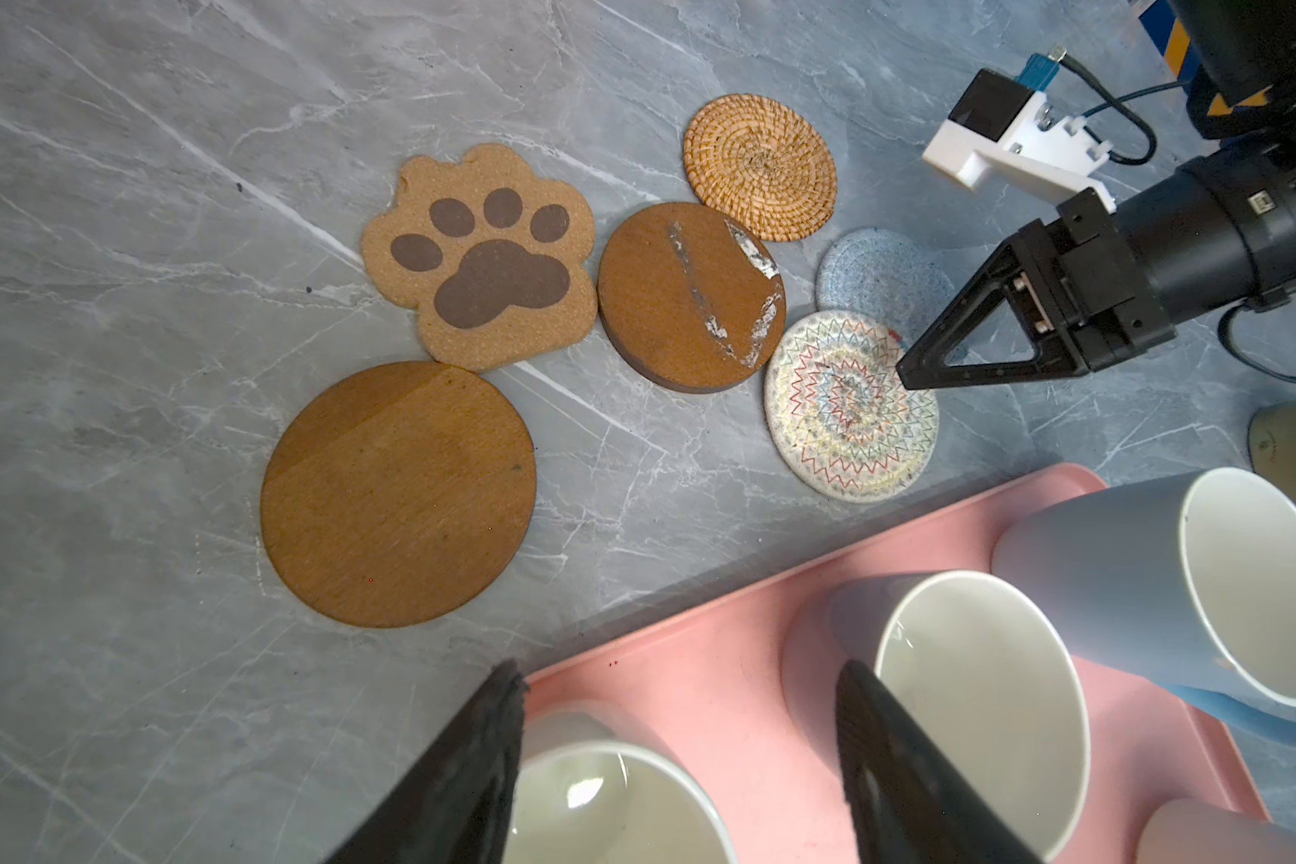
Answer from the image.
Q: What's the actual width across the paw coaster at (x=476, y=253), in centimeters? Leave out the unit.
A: 11.5
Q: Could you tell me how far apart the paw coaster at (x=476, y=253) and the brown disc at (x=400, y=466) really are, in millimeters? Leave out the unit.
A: 109
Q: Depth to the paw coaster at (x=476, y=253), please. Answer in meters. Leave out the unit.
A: 0.266
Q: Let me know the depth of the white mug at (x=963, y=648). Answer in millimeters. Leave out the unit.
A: 224
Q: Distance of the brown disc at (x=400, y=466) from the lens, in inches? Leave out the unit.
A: 8.9
